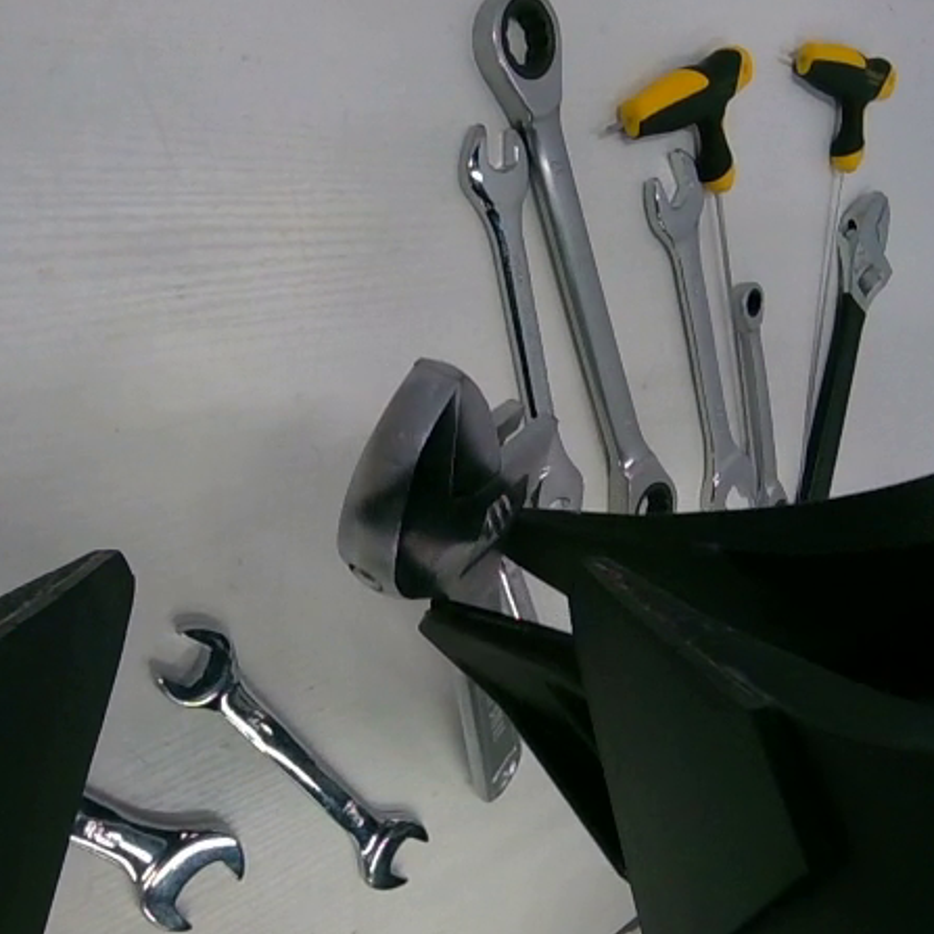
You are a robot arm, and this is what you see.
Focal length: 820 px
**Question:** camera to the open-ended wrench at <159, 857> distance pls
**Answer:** around 24.6 centimetres

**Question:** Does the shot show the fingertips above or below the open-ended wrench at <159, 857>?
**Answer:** above

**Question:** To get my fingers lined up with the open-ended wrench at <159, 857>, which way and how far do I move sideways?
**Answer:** left: 6.1 centimetres

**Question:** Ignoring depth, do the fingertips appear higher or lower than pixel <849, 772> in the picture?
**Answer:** higher

